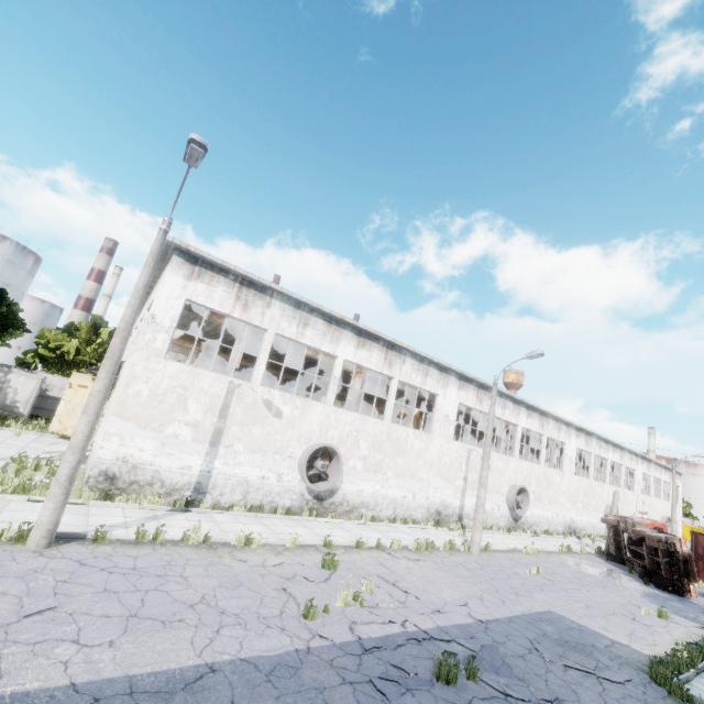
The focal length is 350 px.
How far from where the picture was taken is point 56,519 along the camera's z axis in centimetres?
835

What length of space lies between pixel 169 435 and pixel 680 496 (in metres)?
69.1

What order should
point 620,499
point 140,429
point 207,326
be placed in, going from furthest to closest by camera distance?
point 620,499
point 207,326
point 140,429

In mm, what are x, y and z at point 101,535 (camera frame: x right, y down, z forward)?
(-6521, 4772, 9172)

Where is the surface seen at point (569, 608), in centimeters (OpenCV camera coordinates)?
(762, 901, 1235)

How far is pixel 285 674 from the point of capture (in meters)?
5.87

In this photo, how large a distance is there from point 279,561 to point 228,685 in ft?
17.1

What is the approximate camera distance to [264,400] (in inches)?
637

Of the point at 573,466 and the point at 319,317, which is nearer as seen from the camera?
the point at 319,317

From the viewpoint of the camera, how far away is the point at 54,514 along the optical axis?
8.30m

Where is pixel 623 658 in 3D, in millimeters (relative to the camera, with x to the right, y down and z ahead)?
(7240, 8180, 9398)

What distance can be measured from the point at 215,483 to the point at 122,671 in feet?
32.3

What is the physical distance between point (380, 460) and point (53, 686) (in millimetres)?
16222

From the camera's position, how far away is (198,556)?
383 inches

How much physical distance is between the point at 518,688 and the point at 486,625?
2639mm

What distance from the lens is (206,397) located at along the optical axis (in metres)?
14.7

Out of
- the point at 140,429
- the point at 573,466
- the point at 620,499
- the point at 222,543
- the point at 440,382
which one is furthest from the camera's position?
the point at 620,499

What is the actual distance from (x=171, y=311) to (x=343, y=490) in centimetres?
1188

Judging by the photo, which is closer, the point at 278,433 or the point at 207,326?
the point at 278,433

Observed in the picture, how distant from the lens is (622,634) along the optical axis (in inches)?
437

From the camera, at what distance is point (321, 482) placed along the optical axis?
1755 centimetres

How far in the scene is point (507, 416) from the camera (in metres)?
27.4

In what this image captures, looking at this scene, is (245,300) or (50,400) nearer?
(245,300)
